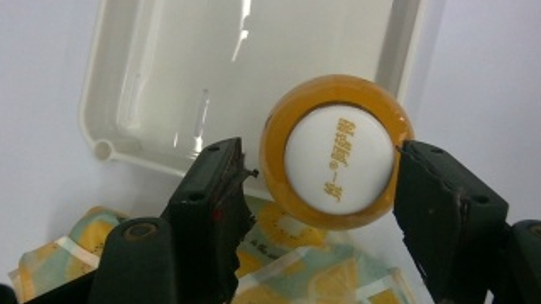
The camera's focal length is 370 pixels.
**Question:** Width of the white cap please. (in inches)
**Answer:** ~1.3 inches

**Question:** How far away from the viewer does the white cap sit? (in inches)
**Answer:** ~4.4 inches

